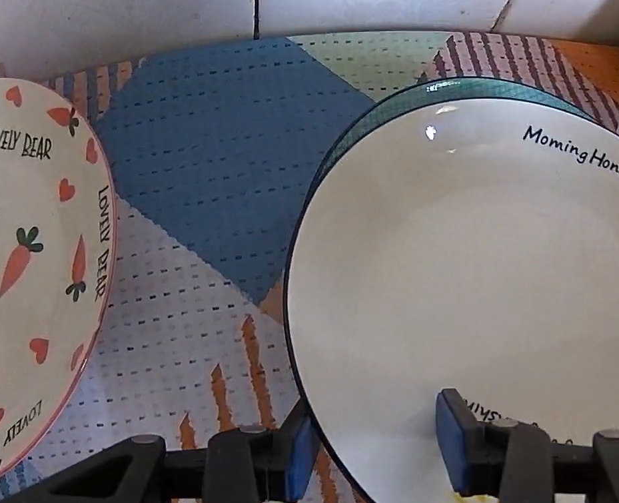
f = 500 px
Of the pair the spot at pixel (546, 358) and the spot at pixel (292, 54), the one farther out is the spot at pixel (292, 54).
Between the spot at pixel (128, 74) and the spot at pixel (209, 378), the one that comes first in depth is the spot at pixel (209, 378).
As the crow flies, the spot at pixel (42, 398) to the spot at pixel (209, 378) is 7.4 centimetres.
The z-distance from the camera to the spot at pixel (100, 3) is 25.1 centimetres.
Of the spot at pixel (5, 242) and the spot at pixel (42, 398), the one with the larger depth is the spot at pixel (5, 242).
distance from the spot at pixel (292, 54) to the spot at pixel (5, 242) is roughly 17.9 centimetres
